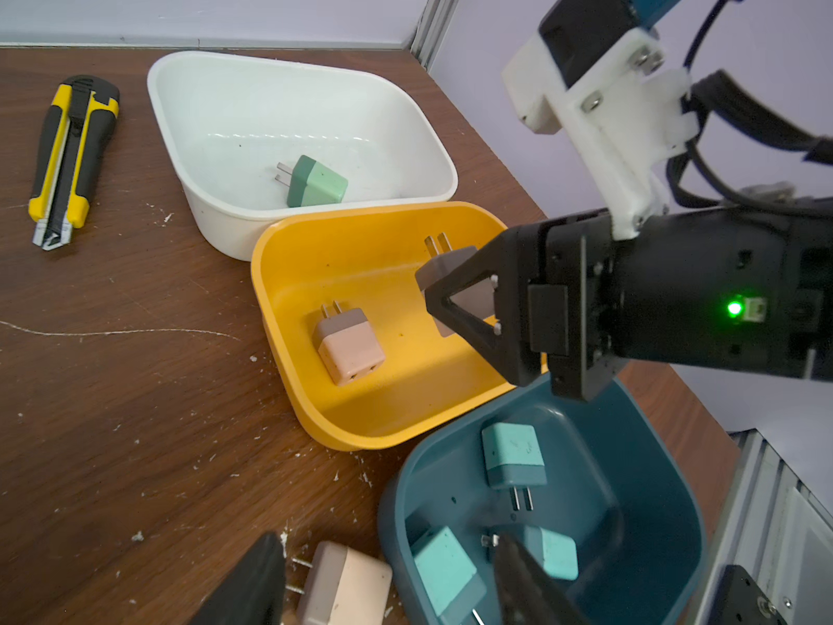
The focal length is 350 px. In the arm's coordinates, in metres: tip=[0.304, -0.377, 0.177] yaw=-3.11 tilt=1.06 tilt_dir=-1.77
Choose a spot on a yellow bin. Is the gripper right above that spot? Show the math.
Yellow bin: at (350, 257)
Going straight down, the gripper lands at: (292, 555)
Gap right in the picture ~ 0.017 m
Gap up in the picture ~ 0.211 m
Picture right, in the arm's axes = (cos(yaw), sin(yaw)) = (cos(-3.11), sin(-3.11)) = (-1.000, -0.032)
Picture up, in the arm's axes = (-sin(yaw), cos(yaw)) = (0.032, -1.000)
Move = gap right * picture right + gap up * picture up = 0.017 * (-1.000, -0.032) + 0.211 * (0.032, -1.000) = (-0.010, -0.212) m
Goal = tip + move = (0.304, -0.377) + (-0.010, -0.212) = (0.294, -0.589) m
Distance to move = sqrt((-0.010)**2 + (-0.212)**2) = 0.212 m
Lined up (within 0.02 m)? 0.212 >= 0.02, so no
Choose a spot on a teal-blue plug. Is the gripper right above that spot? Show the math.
Teal-blue plug: at (513, 457)
Going straight down, the gripper lands at: (292, 555)
Gap right in the picture ~ 0.158 m
Gap up in the picture ~ 0.063 m
Picture right, in the arm's axes = (cos(yaw), sin(yaw)) = (cos(-3.11), sin(-3.11)) = (-1.000, -0.032)
Picture up, in the arm's axes = (-sin(yaw), cos(yaw)) = (0.032, -1.000)
Move = gap right * picture right + gap up * picture up = 0.158 * (-1.000, -0.032) + 0.063 * (0.032, -1.000) = (-0.156, -0.068) m
Goal = tip + move = (0.304, -0.377) + (-0.156, -0.068) = (0.148, -0.445) m
Distance to move = sqrt((-0.156)**2 + (-0.068)**2) = 0.170 m
Lined up (within 0.02 m)? 0.170 >= 0.02, so no
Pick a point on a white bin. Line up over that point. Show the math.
White bin: at (245, 113)
Going straight down, the gripper lands at: (292, 555)
Gap right in the picture ~ -0.094 m
Gap up in the picture ~ 0.339 m
Picture right, in the arm's axes = (cos(yaw), sin(yaw)) = (cos(-3.11), sin(-3.11)) = (-1.000, -0.032)
Picture up, in the arm's axes = (-sin(yaw), cos(yaw)) = (0.032, -1.000)
Move = gap right * picture right + gap up * picture up = -0.094 * (-1.000, -0.032) + 0.339 * (0.032, -1.000) = (0.105, -0.336) m
Goal = tip + move = (0.304, -0.377) + (0.105, -0.336) = (0.409, -0.713) m
Distance to move = sqrt(0.105**2 + (-0.336)**2) = 0.352 m
Already lined up (within 0.02 m)? 0.352 >= 0.02, so no
